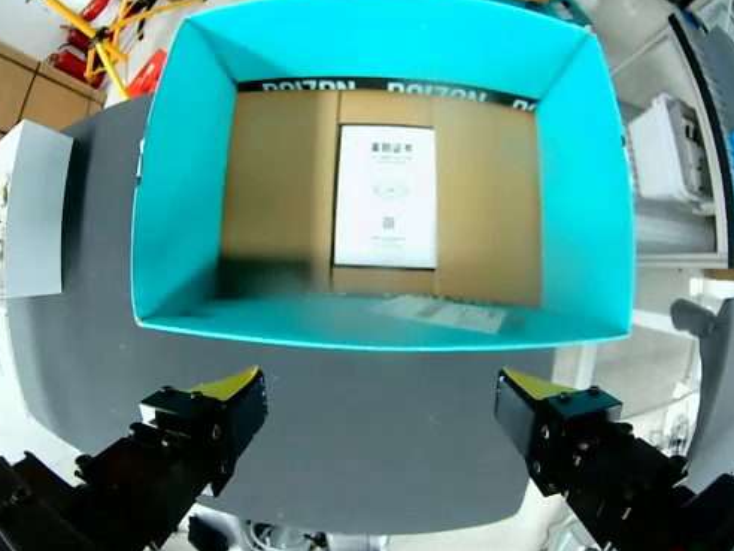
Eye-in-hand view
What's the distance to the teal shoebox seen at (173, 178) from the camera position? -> 242 mm
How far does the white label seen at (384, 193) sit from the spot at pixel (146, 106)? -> 408 mm
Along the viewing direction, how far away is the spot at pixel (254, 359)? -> 360 mm
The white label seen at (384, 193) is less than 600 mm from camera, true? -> Yes
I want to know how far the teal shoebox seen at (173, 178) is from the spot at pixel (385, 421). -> 353 mm
